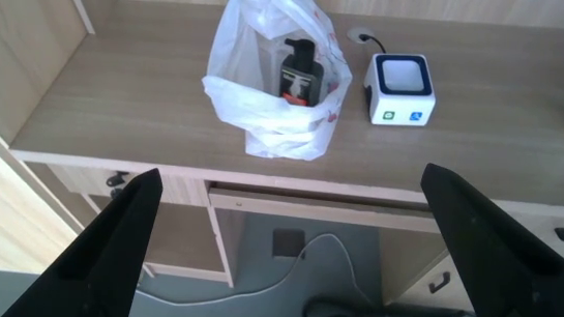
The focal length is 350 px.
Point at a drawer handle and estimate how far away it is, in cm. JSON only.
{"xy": [435, 288], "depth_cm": 85.0}
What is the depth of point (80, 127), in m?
0.590
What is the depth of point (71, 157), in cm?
55.8
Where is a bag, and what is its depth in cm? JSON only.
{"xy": [290, 130], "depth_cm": 47.2}
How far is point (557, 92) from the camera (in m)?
0.645
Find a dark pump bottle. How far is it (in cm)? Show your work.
Position in the image: (301, 74)
Endpoints: (282, 69), (322, 75)
Span in the image = sqrt((322 - 282)^2 + (75 - 69)^2) = 40 px
Real span: about 6.2 cm
Depth = focal length * real span / span in the image = 350 * 6.2 / 40 = 54.2 cm
